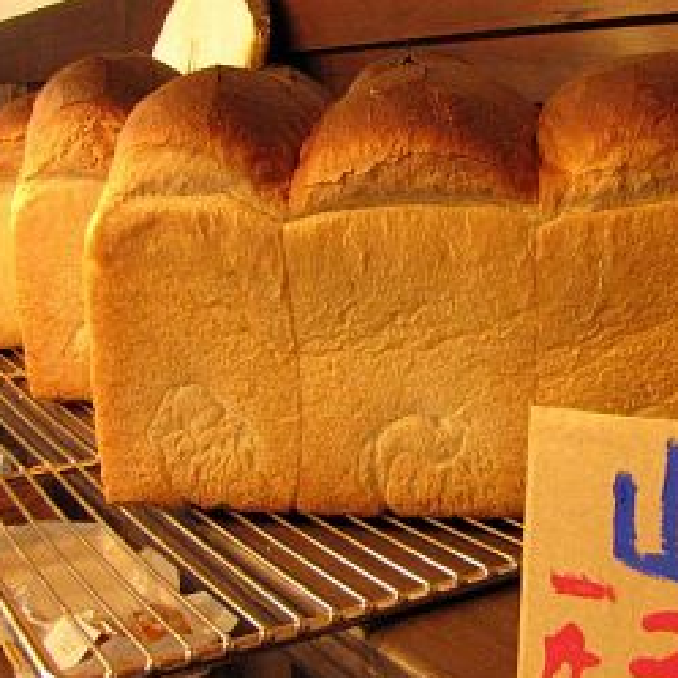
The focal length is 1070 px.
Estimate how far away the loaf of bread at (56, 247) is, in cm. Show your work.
Endpoints: (132, 54), (39, 397)
Real size ≈ 36.4 cm
Apparent size = sqrt((132 - 39)^2 + (397 - 54)^2) = 355 px
Distance = focal length * real size / apparent size = 1070 * 36.4 / 355 = 109.7 cm
